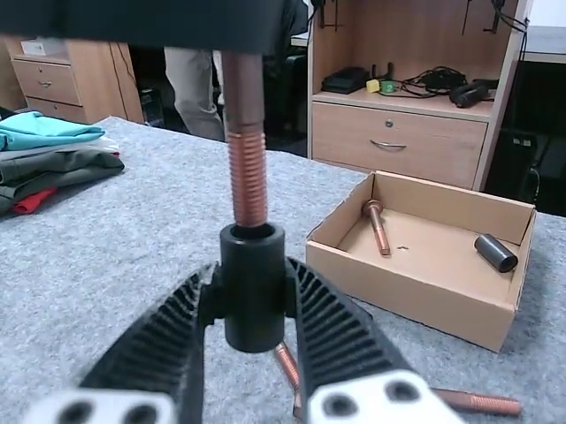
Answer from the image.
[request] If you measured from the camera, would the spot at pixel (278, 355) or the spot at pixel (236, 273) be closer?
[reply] spot at pixel (236, 273)
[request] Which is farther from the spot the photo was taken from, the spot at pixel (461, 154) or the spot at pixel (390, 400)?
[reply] spot at pixel (461, 154)
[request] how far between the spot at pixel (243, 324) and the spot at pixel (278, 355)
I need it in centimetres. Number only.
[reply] 17.2
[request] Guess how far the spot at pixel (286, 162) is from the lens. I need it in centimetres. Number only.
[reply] 54.5
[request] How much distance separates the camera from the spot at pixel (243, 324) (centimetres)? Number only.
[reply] 11.7
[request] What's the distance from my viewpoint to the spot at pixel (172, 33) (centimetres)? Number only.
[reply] 9.5
